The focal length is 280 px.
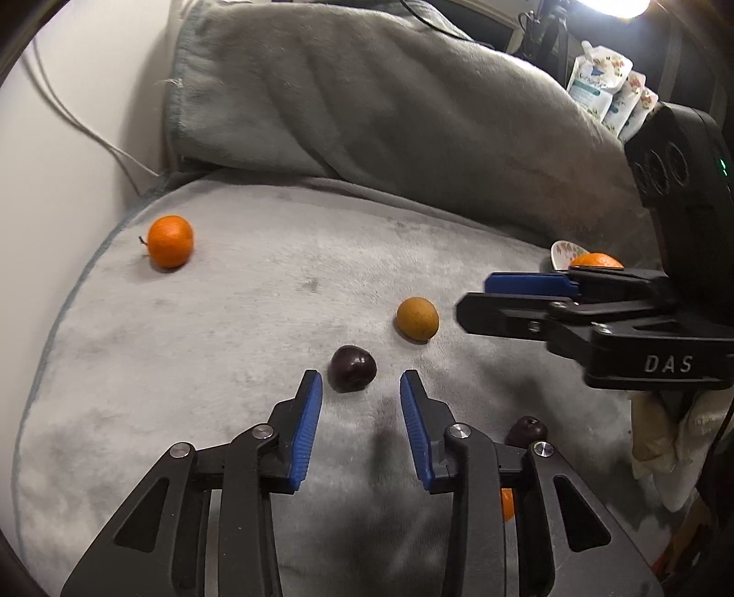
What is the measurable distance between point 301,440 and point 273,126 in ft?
0.856

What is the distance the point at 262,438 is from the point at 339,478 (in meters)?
0.055

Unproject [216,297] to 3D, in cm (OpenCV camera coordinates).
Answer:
(-8.9, -0.4, 15.7)

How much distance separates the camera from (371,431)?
0.418 ft

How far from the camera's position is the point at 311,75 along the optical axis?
7.29 inches

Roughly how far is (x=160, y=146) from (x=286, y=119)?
0.136 m

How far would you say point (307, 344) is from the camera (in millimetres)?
152

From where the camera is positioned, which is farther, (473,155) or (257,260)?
(473,155)

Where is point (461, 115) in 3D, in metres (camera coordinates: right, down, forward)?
(0.090, -0.171, 0.201)

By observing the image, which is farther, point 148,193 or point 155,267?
point 148,193

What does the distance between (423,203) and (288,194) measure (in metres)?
0.144

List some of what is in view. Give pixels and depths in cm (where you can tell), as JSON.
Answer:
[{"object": "plate", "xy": [563, 255], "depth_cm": 26.4}, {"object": "small orange fruit", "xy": [505, 504]}, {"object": "dark plum", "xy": [353, 368], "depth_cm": 13.5}]

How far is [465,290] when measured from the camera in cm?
21.2

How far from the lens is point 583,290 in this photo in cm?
12.7

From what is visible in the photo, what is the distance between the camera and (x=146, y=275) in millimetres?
153

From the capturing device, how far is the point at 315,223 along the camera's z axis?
0.224m

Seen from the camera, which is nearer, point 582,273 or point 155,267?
point 582,273

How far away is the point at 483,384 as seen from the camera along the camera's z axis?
15.9 centimetres
